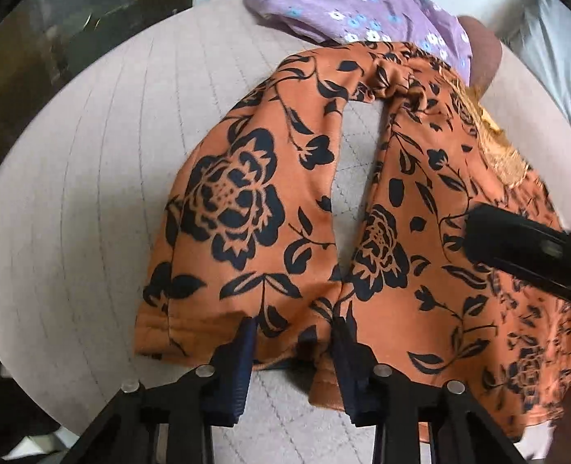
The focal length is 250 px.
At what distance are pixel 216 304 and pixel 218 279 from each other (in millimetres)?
12

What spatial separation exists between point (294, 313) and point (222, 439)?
82 mm

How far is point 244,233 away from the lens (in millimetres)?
125

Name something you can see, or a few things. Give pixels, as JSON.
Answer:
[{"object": "grey pillow", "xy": [568, 61]}, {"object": "purple flowered garment", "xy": [353, 7]}, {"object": "pale quilted cushion", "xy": [79, 207]}]

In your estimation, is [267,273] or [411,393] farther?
[267,273]

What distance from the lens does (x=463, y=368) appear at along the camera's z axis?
118 mm

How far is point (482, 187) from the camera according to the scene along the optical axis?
0.620ft

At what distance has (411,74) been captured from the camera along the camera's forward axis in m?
0.221

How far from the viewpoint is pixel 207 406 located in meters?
0.058

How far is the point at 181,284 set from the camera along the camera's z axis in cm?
11.3

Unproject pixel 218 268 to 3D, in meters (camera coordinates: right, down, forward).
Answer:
(-0.032, 0.017, 0.116)

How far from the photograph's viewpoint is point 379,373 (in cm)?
6.6

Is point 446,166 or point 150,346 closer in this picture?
point 150,346

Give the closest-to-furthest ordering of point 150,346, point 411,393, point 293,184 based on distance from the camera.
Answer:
1. point 411,393
2. point 150,346
3. point 293,184

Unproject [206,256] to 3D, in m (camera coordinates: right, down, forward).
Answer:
(-0.038, 0.011, 0.117)

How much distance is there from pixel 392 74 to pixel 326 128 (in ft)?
0.435

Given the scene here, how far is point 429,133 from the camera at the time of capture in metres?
0.197

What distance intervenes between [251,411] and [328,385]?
4.4 centimetres
